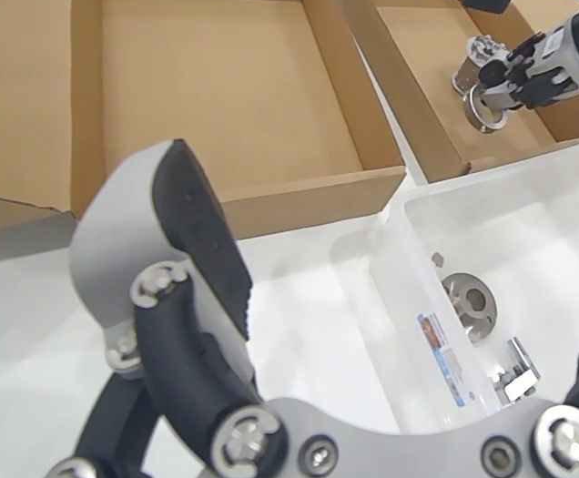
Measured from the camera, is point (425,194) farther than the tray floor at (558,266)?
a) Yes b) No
b) No
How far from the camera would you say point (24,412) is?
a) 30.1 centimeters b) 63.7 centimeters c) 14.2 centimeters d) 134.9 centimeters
a) 30.1 centimeters
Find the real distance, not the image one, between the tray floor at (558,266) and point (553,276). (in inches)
0.6 inches
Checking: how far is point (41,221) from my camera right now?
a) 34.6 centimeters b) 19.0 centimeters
a) 34.6 centimeters
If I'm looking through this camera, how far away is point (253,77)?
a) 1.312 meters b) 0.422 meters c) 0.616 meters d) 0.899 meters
b) 0.422 meters
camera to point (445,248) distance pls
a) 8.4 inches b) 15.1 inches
b) 15.1 inches
